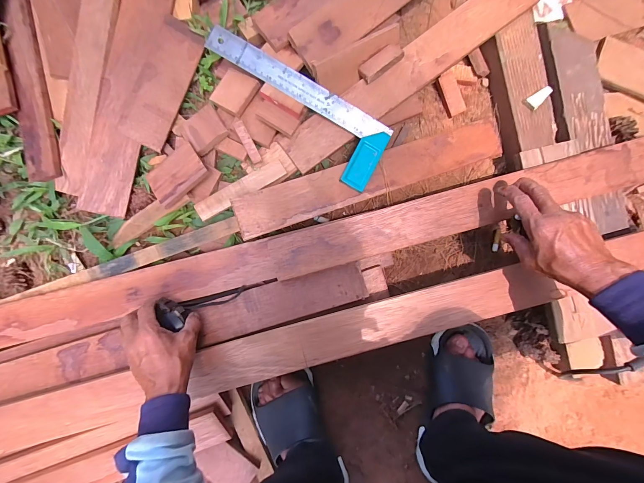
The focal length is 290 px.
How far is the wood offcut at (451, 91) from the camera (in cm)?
47.5
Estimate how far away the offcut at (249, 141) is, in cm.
44.5
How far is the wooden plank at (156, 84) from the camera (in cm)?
44.4
